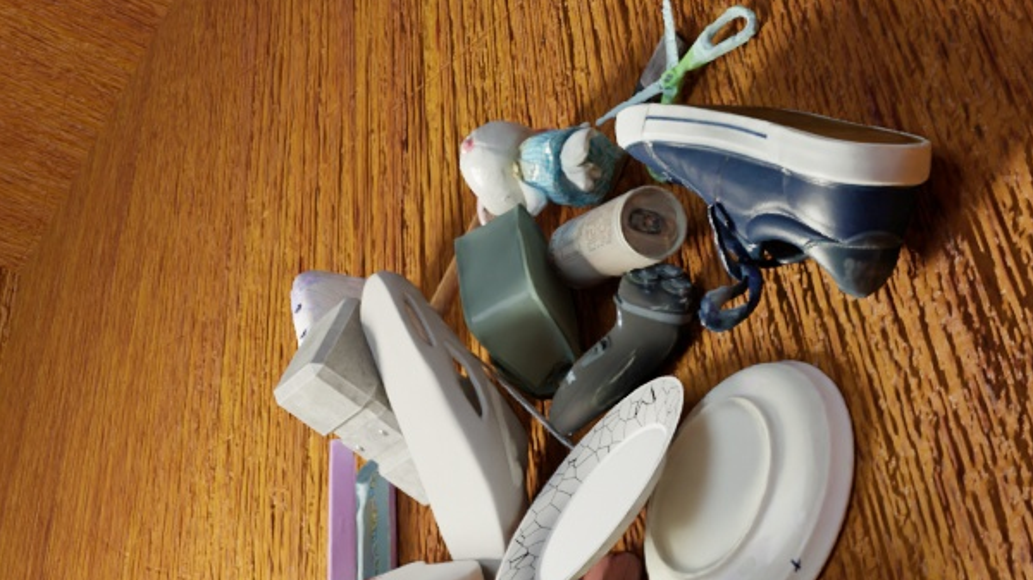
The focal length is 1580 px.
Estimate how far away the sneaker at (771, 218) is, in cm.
100.3
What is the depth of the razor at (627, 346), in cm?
109.3
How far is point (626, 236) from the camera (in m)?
1.121
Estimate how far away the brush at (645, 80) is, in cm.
124.3
